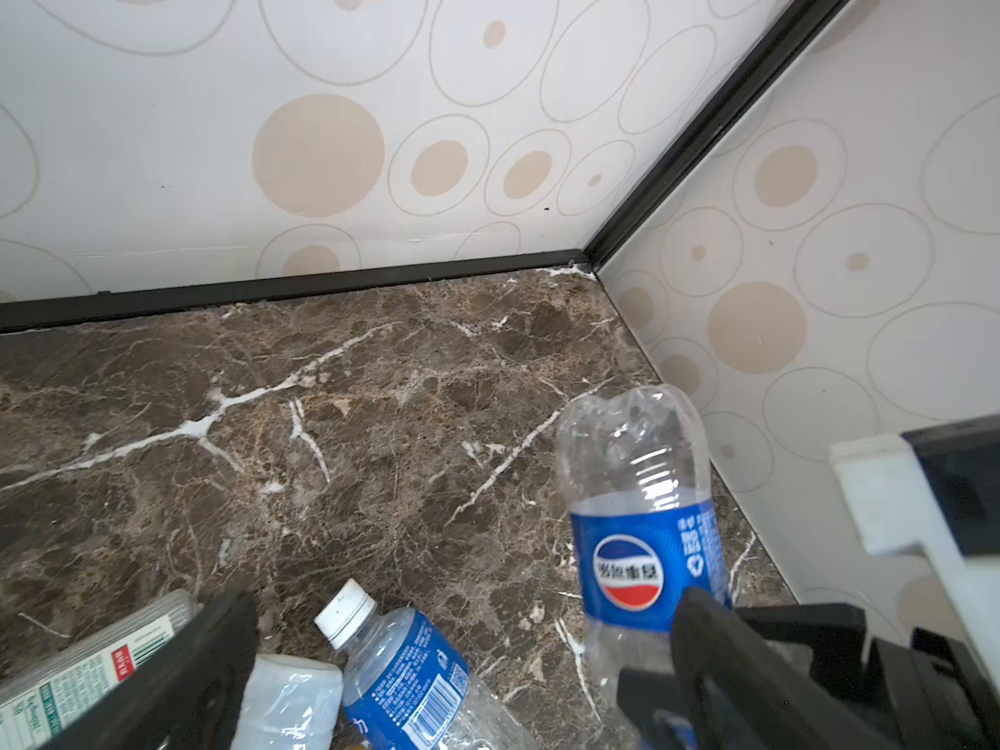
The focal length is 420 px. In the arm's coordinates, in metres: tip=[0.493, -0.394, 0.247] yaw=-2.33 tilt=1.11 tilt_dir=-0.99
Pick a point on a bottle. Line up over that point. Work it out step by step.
Bottle: pixel (635, 480)
Going straight down, the gripper lands at: (314, 654)
Offset right in the picture ≈ 0.087 m
Offset up in the picture ≈ 0.049 m
Picture right, in the arm's axes = (cos(yaw), sin(yaw)) = (cos(-2.33), sin(-2.33)) = (-0.688, -0.725)
Picture up, in the arm's axes = (-sin(yaw), cos(yaw)) = (0.725, -0.688)
Move = offset right × picture right + offset up × picture up = 0.087 × (-0.688, -0.725) + 0.049 × (0.725, -0.688) = (-0.024, -0.097) m
Target = tip + move = (0.493, -0.394) + (-0.024, -0.097) = (0.469, -0.491) m
Distance to move = √((-0.024)² + (-0.097)²) = 0.100 m
Lined up before the move (within 0.02 m)? 0.100 ≥ 0.02, so no
